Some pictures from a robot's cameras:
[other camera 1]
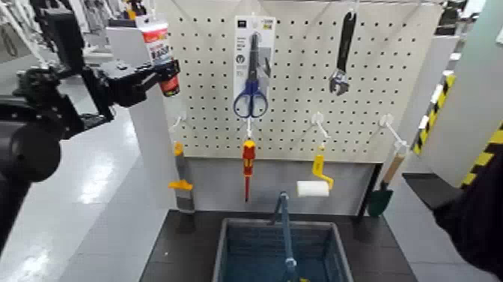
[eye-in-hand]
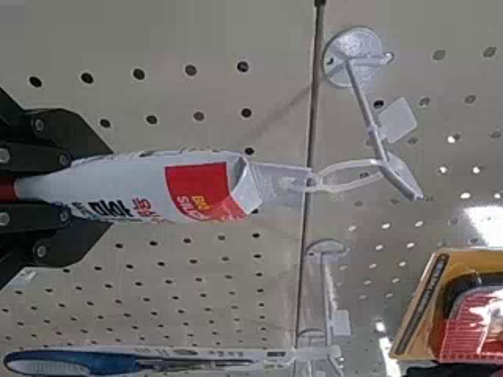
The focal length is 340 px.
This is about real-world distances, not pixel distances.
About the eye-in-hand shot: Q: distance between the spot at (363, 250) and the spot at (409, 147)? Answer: 0.116 m.
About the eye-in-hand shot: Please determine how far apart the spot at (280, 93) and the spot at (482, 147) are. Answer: 0.150 m.
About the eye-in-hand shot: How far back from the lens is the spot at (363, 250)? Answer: 0.309 m.
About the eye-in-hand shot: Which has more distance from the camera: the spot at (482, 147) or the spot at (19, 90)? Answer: The spot at (482, 147).
